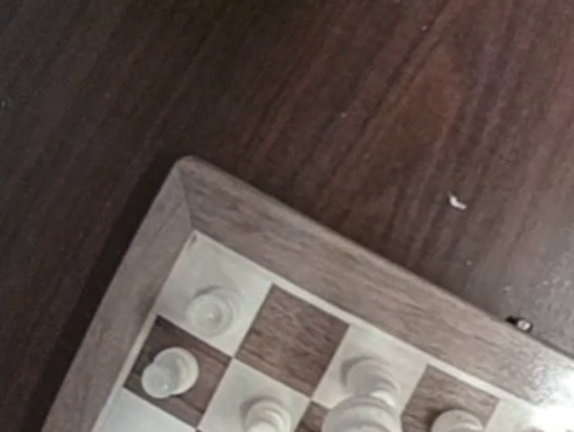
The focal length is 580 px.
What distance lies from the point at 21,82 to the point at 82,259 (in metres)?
0.085

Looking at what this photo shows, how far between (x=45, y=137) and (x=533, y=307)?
8.54 inches

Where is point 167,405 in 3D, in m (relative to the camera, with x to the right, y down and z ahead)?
(-0.044, 0.067, 0.200)

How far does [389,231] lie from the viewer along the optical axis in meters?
0.227

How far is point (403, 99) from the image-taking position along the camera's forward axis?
232mm

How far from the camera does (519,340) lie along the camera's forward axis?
195mm

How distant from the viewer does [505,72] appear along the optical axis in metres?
0.231

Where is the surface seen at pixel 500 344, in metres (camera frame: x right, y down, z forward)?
(0.075, 0.046, 0.196)

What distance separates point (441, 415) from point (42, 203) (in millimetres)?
180

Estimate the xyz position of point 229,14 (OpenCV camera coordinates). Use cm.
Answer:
(-2.6, -8.6, 24.0)

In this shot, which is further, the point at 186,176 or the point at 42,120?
the point at 42,120

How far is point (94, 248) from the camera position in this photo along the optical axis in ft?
0.763

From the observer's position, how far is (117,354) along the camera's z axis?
20.2 cm

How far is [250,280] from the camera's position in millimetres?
203

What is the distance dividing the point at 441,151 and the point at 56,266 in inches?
6.53

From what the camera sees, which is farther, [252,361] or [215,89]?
[215,89]

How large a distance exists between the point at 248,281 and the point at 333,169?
0.059 meters

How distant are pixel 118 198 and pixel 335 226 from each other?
89 mm

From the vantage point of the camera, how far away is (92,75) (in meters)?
0.241

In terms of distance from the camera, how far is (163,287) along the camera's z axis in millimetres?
204
